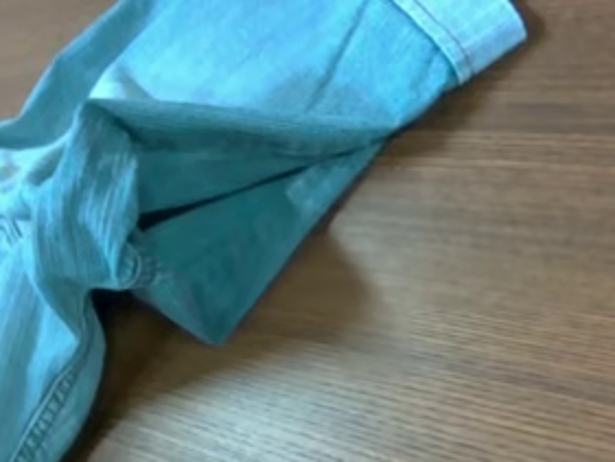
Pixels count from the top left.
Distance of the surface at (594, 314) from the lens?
255 millimeters

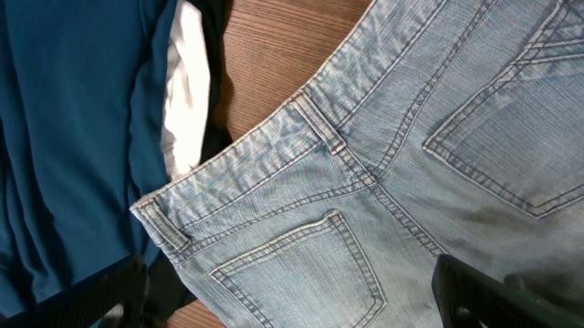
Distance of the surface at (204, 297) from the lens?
283 millimeters

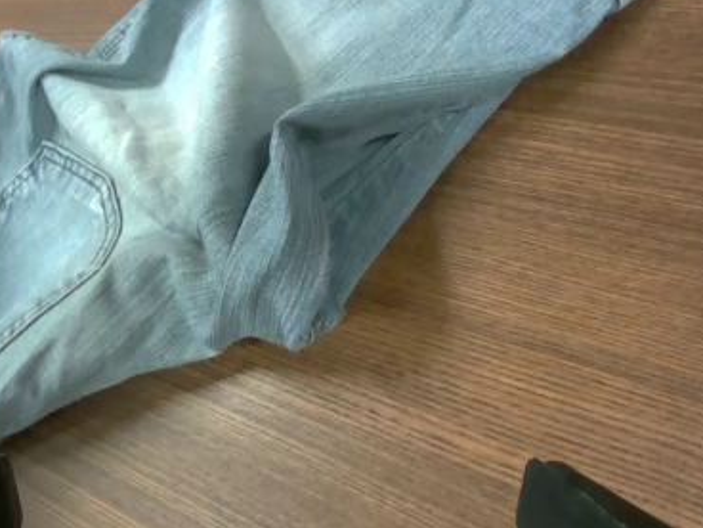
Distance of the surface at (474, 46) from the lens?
287 millimeters

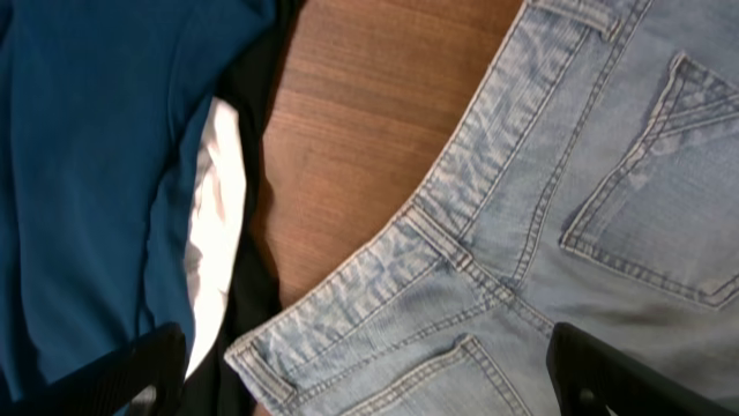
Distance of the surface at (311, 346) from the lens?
267 millimeters

